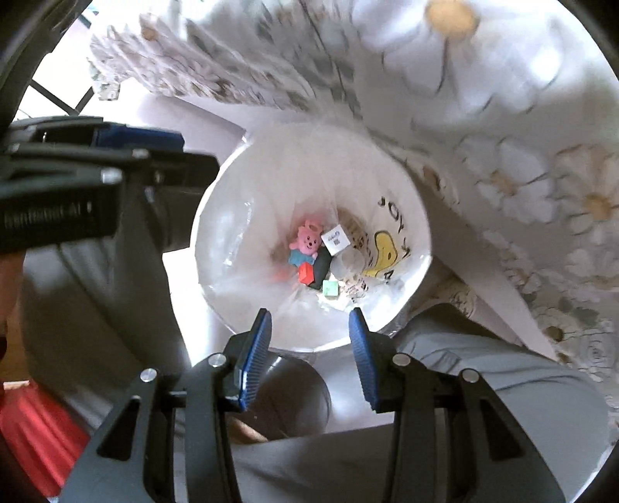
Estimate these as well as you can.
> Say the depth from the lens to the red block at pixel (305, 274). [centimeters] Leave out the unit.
45.4
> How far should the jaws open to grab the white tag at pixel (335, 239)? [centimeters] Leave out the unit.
4.4
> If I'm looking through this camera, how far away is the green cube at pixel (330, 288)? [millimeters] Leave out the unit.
449
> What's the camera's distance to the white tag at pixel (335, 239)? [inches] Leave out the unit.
17.3
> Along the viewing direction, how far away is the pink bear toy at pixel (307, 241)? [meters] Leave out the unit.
0.472
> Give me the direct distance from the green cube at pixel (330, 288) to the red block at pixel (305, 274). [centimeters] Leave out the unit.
5.6
